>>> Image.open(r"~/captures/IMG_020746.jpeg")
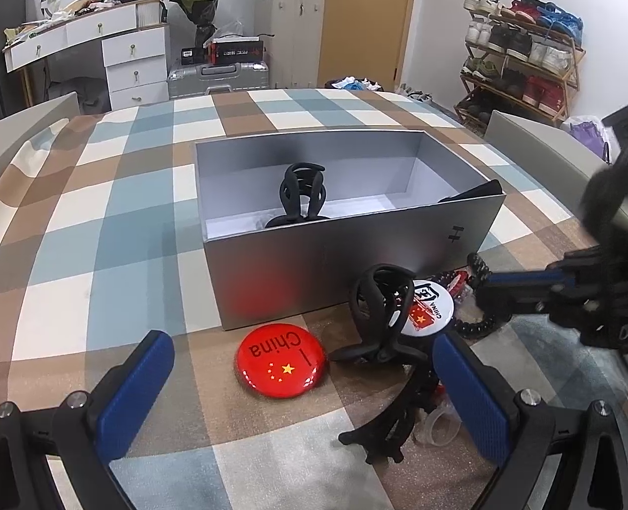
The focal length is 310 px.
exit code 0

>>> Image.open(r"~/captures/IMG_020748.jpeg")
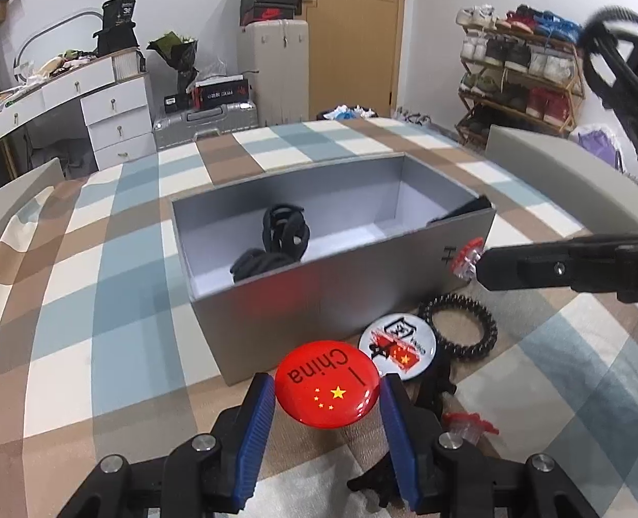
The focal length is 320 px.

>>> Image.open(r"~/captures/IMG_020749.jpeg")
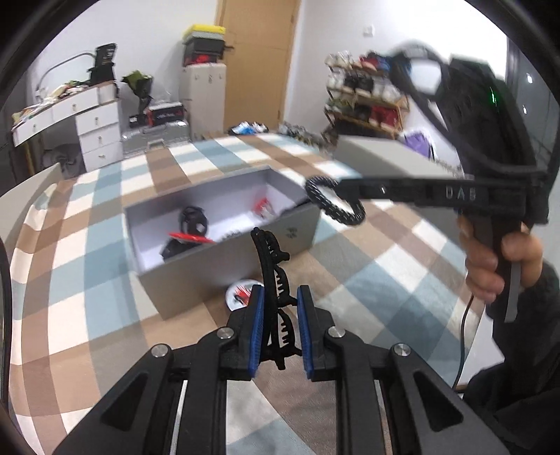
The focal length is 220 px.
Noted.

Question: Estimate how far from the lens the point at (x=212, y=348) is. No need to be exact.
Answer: 0.07 m

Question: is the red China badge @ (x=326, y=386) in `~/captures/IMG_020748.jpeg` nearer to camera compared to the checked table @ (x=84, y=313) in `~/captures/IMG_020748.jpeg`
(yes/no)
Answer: yes

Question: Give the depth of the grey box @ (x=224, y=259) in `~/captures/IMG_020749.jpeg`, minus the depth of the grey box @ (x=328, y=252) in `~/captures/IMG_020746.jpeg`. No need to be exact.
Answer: 0.03 m

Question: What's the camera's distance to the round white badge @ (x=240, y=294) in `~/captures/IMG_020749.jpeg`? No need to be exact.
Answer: 0.19 m

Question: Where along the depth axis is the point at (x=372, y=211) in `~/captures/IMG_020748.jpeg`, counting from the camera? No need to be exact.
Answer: 0.26 m

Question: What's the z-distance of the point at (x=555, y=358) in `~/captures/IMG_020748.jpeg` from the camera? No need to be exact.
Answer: 0.16 m

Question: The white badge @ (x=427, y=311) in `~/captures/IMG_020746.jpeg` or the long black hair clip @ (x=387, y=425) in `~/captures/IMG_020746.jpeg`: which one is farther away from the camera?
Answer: the white badge

